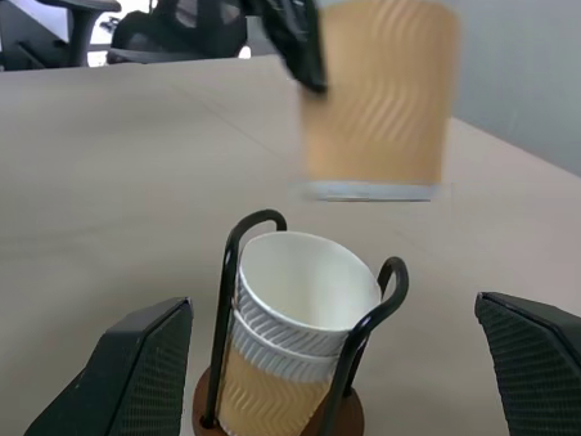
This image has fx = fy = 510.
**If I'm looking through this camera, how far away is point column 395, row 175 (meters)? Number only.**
0.202

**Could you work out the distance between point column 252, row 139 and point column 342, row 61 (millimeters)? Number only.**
441

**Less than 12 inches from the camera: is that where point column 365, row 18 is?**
Yes

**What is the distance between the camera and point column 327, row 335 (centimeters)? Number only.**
21.7

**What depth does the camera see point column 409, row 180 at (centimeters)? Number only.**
20.4

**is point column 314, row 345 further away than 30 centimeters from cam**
No

